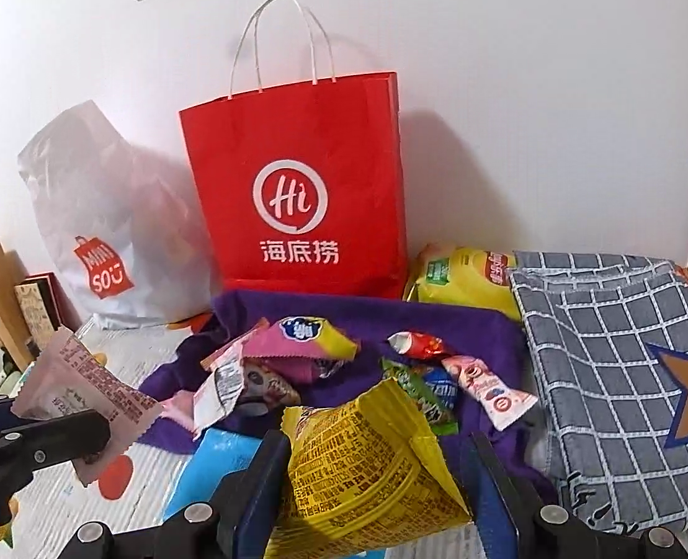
The actual distance between point column 392, row 164 and point column 412, row 445 is close to 30.2cm.
In this image, the depth of point column 412, row 445 is roughly 8.9cm.
Measured from the camera, the farther of point column 458, row 558 and point column 94, row 297 is point column 94, row 297.
Of point column 195, row 320 and point column 392, row 164, the camera is closer to point column 392, row 164.
The estimated depth of point column 208, row 144 from the camera is 38.0cm.
The actual distance between point column 195, row 320 and point column 428, row 44 is close to 46.2cm.
The distance between the lens and point column 428, row 44 is 39.1cm.
